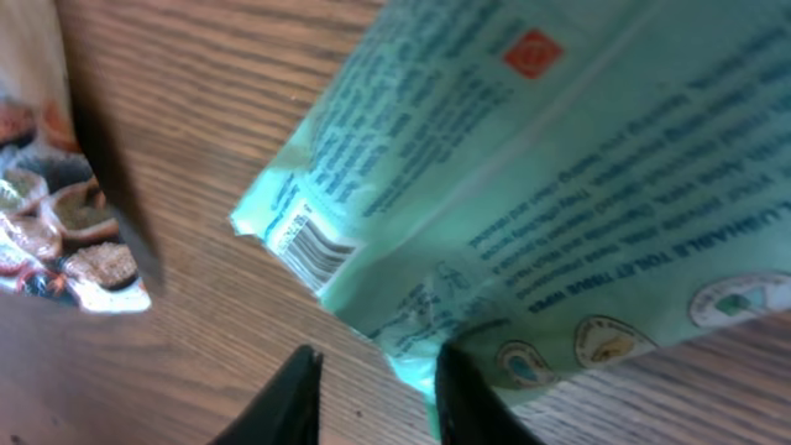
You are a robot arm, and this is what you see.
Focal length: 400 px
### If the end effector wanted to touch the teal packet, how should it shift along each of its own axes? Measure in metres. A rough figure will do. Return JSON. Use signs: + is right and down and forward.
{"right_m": 0.02, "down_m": -0.04, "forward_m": 0.00}

